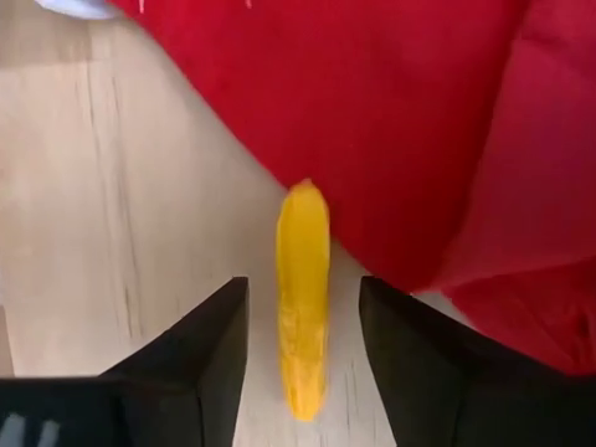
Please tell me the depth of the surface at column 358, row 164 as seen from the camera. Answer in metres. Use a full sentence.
The distance between the camera and the surface at column 358, row 164 comes out to 0.106 m.
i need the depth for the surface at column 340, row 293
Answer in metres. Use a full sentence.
The range from the camera to the surface at column 340, row 293 is 0.112 m.
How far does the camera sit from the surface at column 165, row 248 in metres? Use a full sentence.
From where the picture was taken, the surface at column 165, row 248 is about 0.112 m away.
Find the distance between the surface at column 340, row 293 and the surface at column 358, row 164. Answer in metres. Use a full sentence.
The distance of the surface at column 340, row 293 from the surface at column 358, row 164 is about 0.035 m.
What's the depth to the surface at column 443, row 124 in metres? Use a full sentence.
In camera coordinates, the surface at column 443, row 124 has a depth of 0.101 m.
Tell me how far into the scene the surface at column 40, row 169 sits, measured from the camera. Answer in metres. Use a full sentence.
The camera is separated from the surface at column 40, row 169 by 0.110 m.
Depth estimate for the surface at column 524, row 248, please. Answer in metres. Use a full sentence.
From the viewpoint of this photo, the surface at column 524, row 248 is 0.103 m away.
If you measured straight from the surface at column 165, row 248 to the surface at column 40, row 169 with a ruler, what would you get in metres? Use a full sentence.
The surface at column 165, row 248 and the surface at column 40, row 169 sit about 0.043 m from each other.
